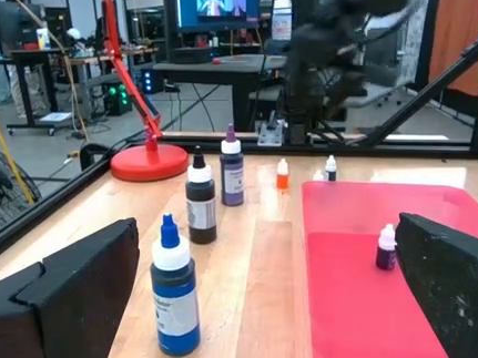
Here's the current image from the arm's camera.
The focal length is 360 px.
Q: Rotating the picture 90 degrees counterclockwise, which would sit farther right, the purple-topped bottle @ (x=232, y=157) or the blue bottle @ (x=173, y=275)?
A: The blue bottle
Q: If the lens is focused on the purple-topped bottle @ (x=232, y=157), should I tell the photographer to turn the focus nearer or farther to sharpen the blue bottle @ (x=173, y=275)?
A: Nearer
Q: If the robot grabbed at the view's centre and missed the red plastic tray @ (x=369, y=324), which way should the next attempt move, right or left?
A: Right
